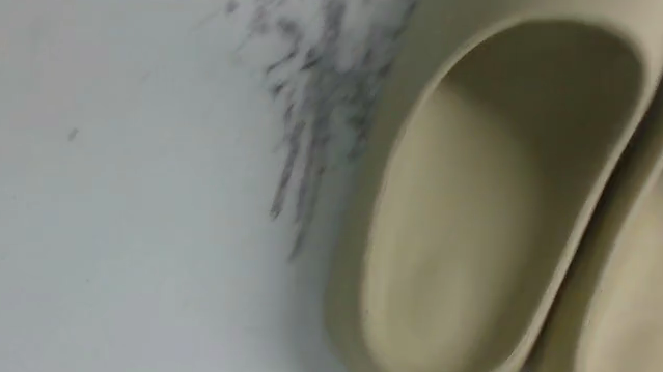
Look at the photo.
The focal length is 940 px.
**please estimate depth for the beige slides at (x=591, y=187)
A) 41.7 cm
B) 13.9 cm
C) 28.9 cm
D) 20.1 cm**
A

**Checking: how far is the beige slides at (x=591, y=187) from the surface at (x=171, y=351)?
A) 11.0 cm
B) 19.3 cm**
B

**What is the direct line distance between the surface at (x=551, y=138) and the surface at (x=202, y=222)?
A) 23.5 cm
B) 16.2 cm**
B

**Estimate the camera's range to the surface at (x=202, y=222).
A) 21.2 cm
B) 166.6 cm
C) 83.8 cm
D) 42.1 cm**
D

**What is the true 3D distance from the surface at (x=46, y=233) to the surface at (x=112, y=209)?
A) 1.7 cm
B) 0.5 cm
C) 3.1 cm
D) 0.9 cm**
C

**Find the distance between the surface at (x=555, y=222) and the camera.
A) 42.3 cm
B) 91.0 cm**
A

